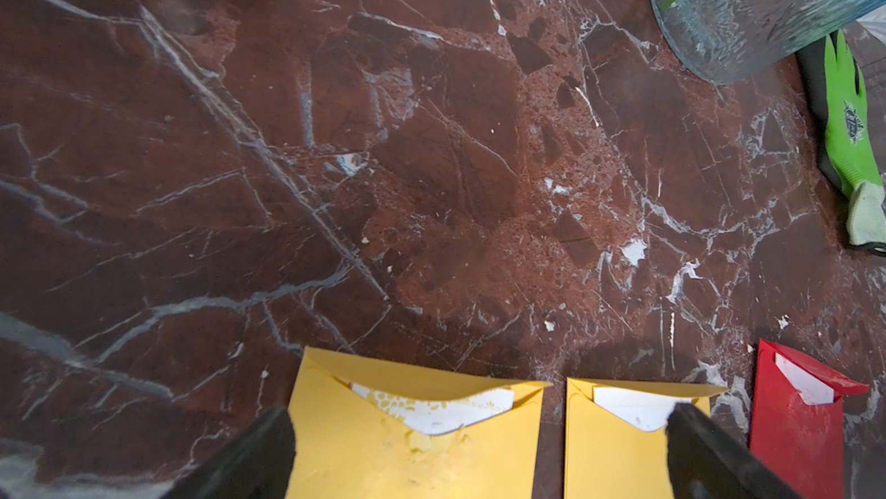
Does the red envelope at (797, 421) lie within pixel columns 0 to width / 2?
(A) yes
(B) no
B
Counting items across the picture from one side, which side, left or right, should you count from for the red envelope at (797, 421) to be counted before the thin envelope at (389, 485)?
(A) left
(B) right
B
